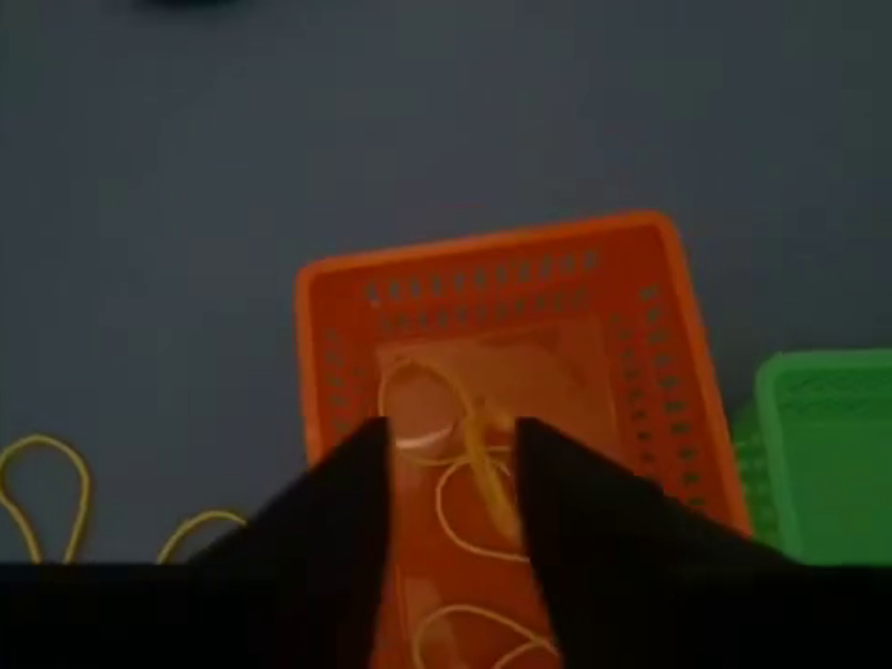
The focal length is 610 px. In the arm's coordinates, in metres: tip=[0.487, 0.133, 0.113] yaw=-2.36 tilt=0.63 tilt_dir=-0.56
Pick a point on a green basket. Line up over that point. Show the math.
Green basket: at (865, 426)
Going straight down, the gripper lands at: (480, 469)
Gap right in the picture ≈ 0.128 m
Gap up in the picture ≈ 0.014 m
Picture right, in the arm's axes = (cos(yaw), sin(yaw)) = (cos(-2.36), sin(-2.36)) = (-0.710, -0.704)
Picture up, in the arm's axes = (-sin(yaw), cos(yaw)) = (0.704, -0.710)
Move = gap right × picture right + gap up × picture up = 0.128 × (-0.710, -0.704) + 0.014 × (0.704, -0.710) = (-0.081, -0.100) m
Goal = tip + move = (0.487, 0.133) + (-0.081, -0.100) = (0.406, 0.033) m
Length of the move = √((-0.081)² + (-0.100)²) = 0.129 m
Lined up before the move (within 0.02 m)? 0.129 ≥ 0.02, so no
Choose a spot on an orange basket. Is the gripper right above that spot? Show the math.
Orange basket: at (534, 322)
Going straight down, the gripper lands at: (480, 469)
Gap right in the picture ≈ 0.021 m
Gap up in the picture ≈ 0.052 m
Picture right, in the arm's axes = (cos(yaw), sin(yaw)) = (cos(-2.36), sin(-2.36)) = (-0.710, -0.704)
Picture up, in the arm's axes = (-sin(yaw), cos(yaw)) = (0.704, -0.710)
Move = gap right × picture right + gap up × picture up = 0.021 × (-0.710, -0.704) + 0.052 × (0.704, -0.710) = (0.022, -0.052) m
Goal = tip + move = (0.487, 0.133) + (0.022, -0.052) = (0.509, 0.081) m
Length of the move = √(0.022² + (-0.052)²) = 0.056 m
Lined up (within 0.02 m)? 0.056 ≥ 0.02, so no
